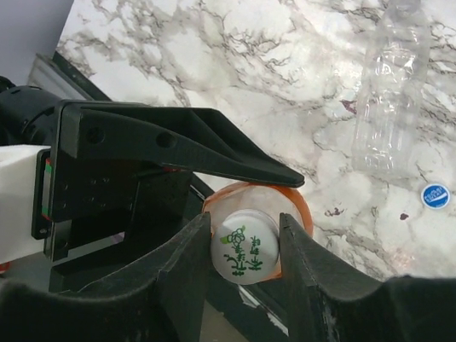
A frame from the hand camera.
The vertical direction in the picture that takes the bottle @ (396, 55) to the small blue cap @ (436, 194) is down.
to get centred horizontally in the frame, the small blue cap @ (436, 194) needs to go left.
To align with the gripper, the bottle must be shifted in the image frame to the left.
